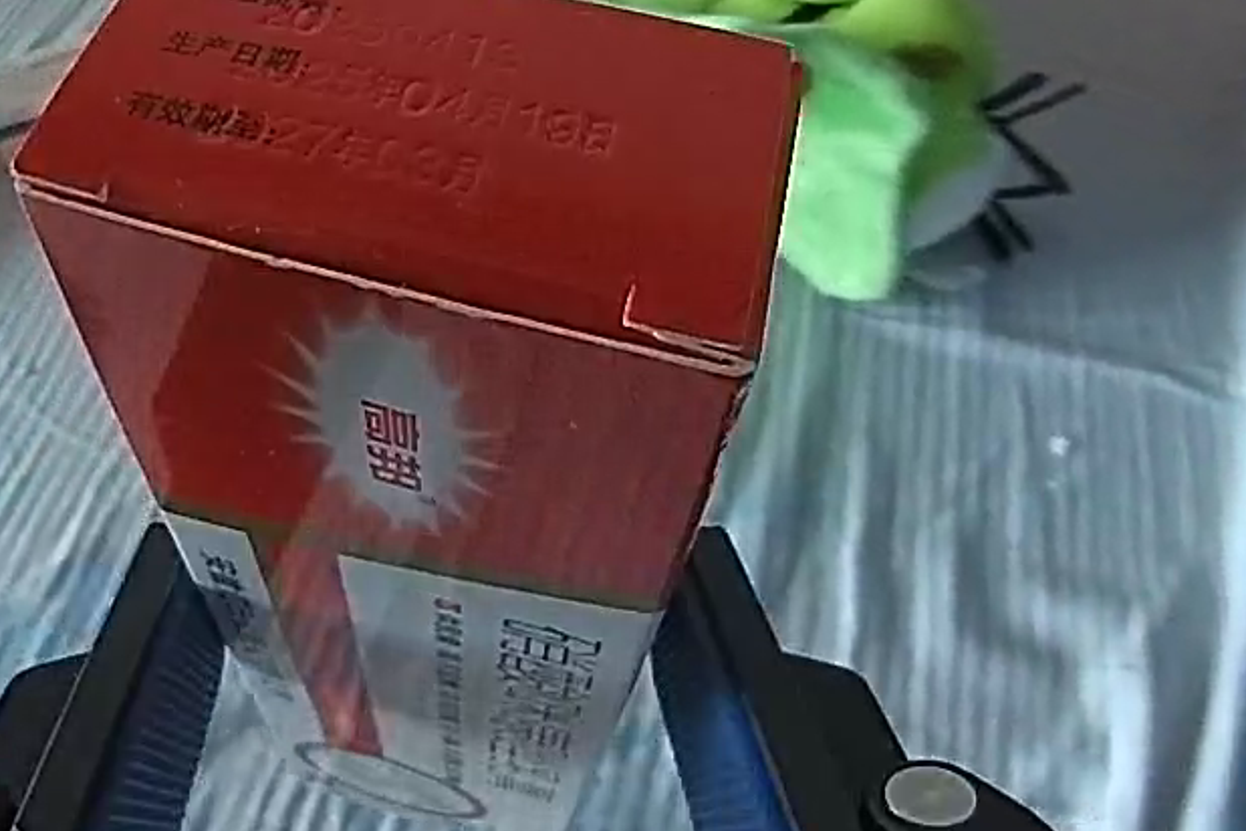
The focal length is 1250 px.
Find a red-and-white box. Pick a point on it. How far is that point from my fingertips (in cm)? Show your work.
Where the fingertips would meet: pixel (448, 577), depth ≈ 12.9 cm
Red-and-white box: pixel (446, 309), depth ≈ 6.3 cm
Ahead = object depth − fingertip depth = 6.3 − 12.9 = -6.6 cm
Right of the fingertips ≈ -0.1 cm
Down from the fingertips ≈ -3.3 cm
Straight-line distance = √(ahead² + right² + down²) = √((-6.6)² + (-0.1)² + (-3.3)²) = 7.4 cm
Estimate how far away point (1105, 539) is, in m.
0.39
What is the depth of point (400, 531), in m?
0.09
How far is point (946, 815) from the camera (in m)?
0.07
